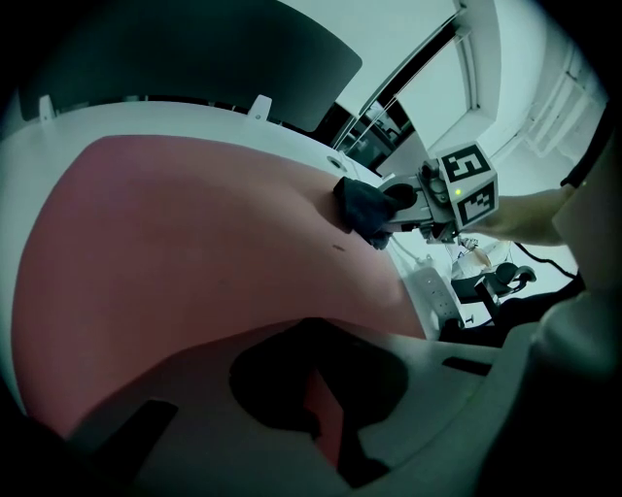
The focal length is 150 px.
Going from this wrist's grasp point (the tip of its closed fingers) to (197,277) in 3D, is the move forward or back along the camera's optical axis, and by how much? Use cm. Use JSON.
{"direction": "back", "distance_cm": 2.9}

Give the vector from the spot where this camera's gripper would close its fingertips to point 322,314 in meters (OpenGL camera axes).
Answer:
(0.001, -0.003, -0.007)

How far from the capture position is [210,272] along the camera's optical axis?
0.087 metres

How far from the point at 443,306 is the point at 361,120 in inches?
33.28

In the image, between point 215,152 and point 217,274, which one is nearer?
point 217,274

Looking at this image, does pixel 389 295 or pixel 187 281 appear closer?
pixel 187 281

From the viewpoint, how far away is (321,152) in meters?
0.343

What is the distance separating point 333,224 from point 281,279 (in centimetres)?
11.1

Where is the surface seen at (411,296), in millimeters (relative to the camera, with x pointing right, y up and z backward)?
(171, -83, -217)

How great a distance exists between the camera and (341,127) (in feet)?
1.844

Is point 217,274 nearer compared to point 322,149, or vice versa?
point 217,274

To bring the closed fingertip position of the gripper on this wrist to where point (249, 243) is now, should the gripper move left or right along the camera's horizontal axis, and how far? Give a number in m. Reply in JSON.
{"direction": "left", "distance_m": 0.059}

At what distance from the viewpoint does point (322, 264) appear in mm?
146

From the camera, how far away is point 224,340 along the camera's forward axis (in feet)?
0.249

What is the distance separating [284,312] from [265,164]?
18.9 centimetres

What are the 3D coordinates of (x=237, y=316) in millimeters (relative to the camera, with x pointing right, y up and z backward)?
(-47, -44, -83)

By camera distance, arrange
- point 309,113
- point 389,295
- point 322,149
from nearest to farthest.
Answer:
point 389,295, point 309,113, point 322,149

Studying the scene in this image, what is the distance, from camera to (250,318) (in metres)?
0.087

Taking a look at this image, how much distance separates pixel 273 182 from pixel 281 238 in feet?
0.273

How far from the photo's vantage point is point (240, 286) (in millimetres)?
94

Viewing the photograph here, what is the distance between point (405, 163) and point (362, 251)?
25.81 inches

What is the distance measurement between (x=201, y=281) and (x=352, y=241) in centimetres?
17.6

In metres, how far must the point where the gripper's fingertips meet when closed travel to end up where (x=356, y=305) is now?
0.050

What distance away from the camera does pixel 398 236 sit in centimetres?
32.3

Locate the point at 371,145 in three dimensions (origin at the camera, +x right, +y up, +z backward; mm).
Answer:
(389, 674, -800)

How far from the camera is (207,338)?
0.067m

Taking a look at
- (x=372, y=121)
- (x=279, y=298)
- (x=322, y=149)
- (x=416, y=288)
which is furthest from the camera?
(x=372, y=121)
